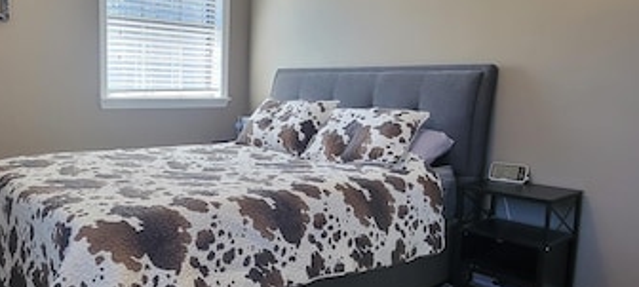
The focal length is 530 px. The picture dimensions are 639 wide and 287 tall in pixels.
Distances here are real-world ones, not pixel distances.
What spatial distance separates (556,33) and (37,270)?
2.58 meters

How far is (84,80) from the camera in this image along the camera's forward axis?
342 cm

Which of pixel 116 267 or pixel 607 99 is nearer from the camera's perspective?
pixel 116 267

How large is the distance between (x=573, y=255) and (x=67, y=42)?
10.4 ft

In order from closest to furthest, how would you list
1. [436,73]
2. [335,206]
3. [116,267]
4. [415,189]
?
[116,267], [335,206], [415,189], [436,73]

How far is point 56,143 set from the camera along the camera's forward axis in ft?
10.9

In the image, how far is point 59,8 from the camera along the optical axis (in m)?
3.24

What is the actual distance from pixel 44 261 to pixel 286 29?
292 centimetres

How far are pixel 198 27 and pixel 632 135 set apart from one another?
2867mm

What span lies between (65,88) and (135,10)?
0.79 metres

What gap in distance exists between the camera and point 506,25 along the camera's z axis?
3.02 m

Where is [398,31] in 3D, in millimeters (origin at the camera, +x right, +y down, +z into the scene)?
(458, -698, 3459)

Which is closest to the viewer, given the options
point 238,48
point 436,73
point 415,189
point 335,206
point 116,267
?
point 116,267

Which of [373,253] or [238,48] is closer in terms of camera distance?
[373,253]

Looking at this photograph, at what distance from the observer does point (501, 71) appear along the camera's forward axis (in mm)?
3049

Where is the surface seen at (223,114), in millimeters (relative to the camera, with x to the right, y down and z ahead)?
(-821, -239, 4363)

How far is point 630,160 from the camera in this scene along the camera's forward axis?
106 inches

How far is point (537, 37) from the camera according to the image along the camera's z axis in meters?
2.92

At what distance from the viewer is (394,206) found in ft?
8.22

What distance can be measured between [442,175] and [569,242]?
0.64 m

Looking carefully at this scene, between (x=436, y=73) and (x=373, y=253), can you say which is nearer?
(x=373, y=253)

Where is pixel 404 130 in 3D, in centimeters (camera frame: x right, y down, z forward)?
(41, -7, 291)

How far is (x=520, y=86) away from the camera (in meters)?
2.99
